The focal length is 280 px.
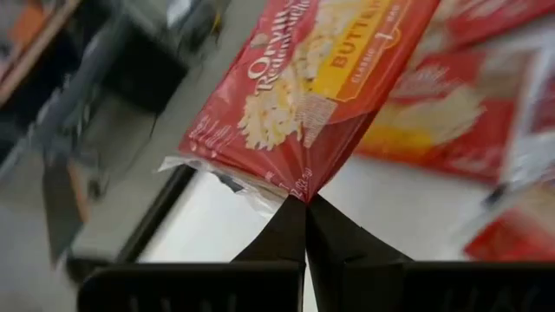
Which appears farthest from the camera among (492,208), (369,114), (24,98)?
(24,98)

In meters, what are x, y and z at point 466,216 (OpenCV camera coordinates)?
(0.132, 0.041, 0.197)

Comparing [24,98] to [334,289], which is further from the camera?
[24,98]

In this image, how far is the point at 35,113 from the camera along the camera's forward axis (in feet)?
6.634

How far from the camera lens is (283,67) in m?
0.129

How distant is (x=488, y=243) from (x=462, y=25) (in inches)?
7.38

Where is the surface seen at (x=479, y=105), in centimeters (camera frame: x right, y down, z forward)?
(15.1, -4.1, 21.1)

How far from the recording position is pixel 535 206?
0.173 meters

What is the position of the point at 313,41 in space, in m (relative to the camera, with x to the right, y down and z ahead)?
(0.015, -0.054, 0.129)

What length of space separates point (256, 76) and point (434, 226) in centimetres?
17.3

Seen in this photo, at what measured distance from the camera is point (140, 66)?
2.128 metres

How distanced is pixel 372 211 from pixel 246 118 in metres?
0.159

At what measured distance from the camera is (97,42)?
1.965m

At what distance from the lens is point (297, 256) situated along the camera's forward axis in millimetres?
60

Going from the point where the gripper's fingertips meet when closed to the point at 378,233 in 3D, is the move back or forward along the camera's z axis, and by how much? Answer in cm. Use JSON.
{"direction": "forward", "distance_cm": 11.8}

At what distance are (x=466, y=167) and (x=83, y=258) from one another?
0.453 metres

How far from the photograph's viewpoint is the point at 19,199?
3093mm

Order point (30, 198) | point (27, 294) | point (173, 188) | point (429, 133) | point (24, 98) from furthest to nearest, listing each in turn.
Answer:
point (30, 198)
point (27, 294)
point (24, 98)
point (173, 188)
point (429, 133)

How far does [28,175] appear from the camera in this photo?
3.293 metres

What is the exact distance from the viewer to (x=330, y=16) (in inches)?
5.15

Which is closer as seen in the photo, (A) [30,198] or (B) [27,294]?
(B) [27,294]

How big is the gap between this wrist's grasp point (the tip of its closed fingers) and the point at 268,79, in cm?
6.1

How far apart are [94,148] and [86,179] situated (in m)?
0.321

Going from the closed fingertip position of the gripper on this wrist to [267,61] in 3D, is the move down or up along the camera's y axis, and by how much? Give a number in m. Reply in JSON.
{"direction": "up", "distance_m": 0.065}

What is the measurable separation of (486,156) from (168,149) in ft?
6.604

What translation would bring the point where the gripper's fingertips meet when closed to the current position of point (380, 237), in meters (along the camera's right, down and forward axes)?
(0.071, 0.044, 0.116)

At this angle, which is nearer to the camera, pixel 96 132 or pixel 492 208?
pixel 492 208
